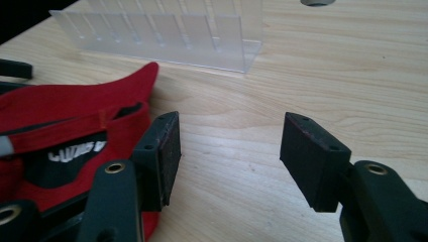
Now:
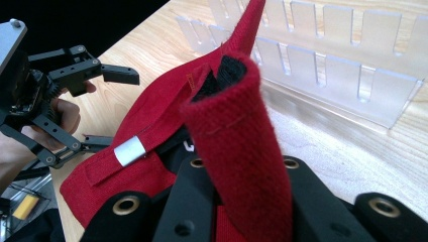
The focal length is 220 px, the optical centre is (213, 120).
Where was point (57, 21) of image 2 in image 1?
out of view
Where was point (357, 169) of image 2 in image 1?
[225, 104]
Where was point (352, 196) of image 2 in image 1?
[223, 123]
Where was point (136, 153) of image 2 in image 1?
moved
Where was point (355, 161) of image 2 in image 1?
[223, 99]
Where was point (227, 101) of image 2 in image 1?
moved
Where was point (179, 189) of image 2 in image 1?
on the gripper
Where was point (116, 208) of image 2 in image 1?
on the gripper
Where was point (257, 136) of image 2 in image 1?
on the gripper
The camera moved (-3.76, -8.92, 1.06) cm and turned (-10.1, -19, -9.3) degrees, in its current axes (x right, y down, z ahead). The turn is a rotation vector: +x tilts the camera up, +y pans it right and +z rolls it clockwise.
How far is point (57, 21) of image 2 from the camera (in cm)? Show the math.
Match in image 1: out of view, so can't triangulate
Depth by eye ≈ 64.1 cm
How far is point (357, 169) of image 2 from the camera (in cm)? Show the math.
Match in image 1: (225, 104)
Lens distortion: small
Without the rotation = (225, 104) rotated by (10.1, 19, 9.3) degrees = (310, 70)
Disparity in y = 70 − 169 = -99 px
Pixels from centre = 70 − 120 = -50 px
Depth = (focal length × move down − pixels from centre × move ahead) ÷ disparity = (220 × (-8.92) − (-50) × 1.06) ÷ (-99) = (-1962.4 − (-53)) ÷ (-99) = -1909.4 ÷ (-99) = 19.3 cm
